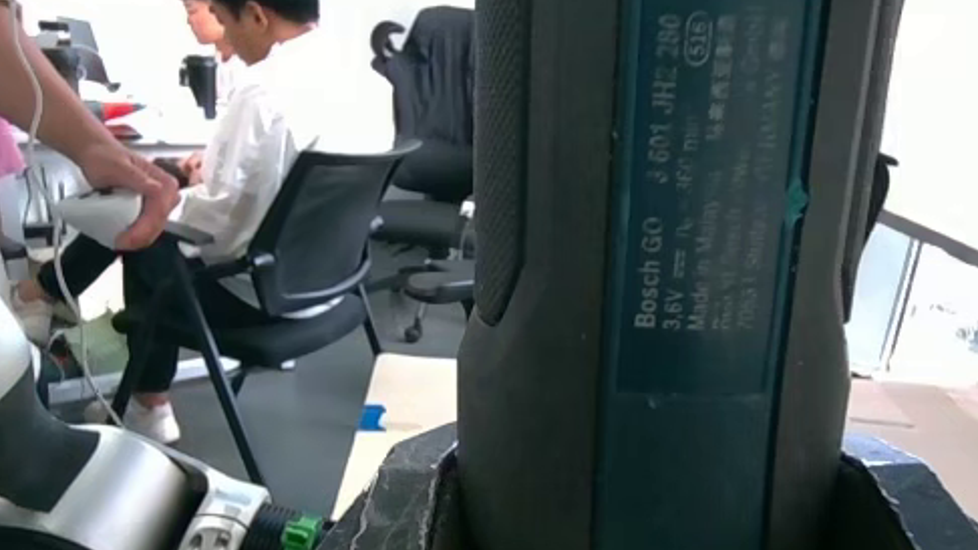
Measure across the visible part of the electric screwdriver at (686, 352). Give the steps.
Real span: about 3.4 cm
Endpoints: (464, 344), (846, 359)
Span in pixels = sqrt((846 - 464)^2 + (359 - 344)^2) = 382 px
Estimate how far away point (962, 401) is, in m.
0.751
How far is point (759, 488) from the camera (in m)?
0.068
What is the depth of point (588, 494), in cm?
6.7
